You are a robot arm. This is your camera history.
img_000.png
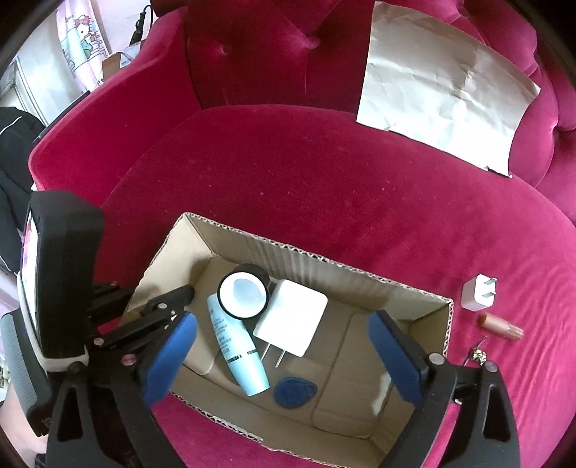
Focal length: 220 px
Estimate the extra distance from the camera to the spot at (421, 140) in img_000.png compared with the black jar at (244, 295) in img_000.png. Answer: 4.5 in.
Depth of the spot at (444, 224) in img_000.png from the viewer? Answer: 7.9 in.
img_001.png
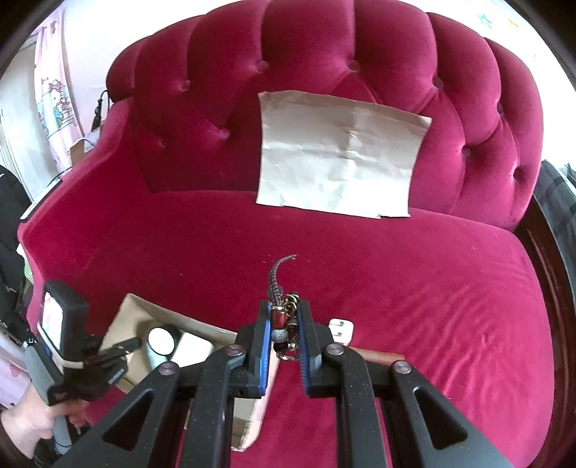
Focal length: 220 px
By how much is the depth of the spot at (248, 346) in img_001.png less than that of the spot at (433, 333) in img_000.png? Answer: 1.3 in.
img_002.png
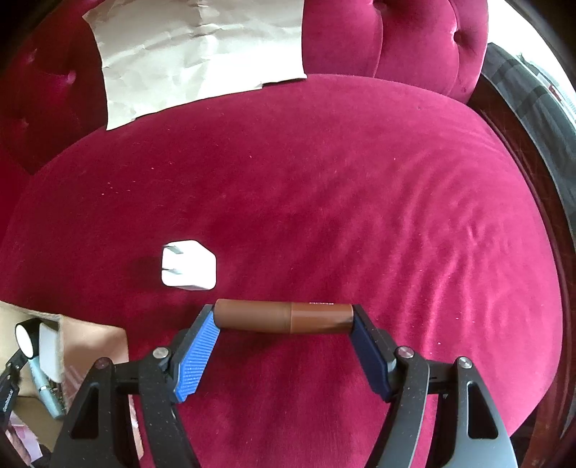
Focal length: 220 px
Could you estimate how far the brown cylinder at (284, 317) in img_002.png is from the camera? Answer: 4.0 in.
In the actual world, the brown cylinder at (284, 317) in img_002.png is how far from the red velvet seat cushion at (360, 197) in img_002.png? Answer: 4.5 in.
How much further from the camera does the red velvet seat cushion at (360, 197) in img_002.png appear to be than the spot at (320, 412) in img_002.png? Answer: 2.0 in.
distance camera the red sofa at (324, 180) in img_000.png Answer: 9.7 in.
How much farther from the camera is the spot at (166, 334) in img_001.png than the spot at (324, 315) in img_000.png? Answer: 2.0 in.
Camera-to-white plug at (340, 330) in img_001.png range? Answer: 9.3 in.
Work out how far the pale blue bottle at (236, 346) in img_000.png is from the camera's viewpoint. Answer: 5.9 in.
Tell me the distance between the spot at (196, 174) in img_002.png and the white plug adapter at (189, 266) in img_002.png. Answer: 3.8 in.
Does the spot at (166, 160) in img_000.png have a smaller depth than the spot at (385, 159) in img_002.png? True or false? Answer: False.
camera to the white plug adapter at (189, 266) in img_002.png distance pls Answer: 4.7 in.
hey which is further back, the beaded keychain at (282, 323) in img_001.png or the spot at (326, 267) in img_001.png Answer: The spot at (326, 267) in img_001.png.
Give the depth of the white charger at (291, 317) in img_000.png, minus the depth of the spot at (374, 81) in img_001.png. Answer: -5.6 in.
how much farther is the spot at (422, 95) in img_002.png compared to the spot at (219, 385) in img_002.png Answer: 4.6 in.
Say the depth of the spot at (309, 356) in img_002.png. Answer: 5.1 in.
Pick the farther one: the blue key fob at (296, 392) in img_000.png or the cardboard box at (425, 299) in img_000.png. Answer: The blue key fob.
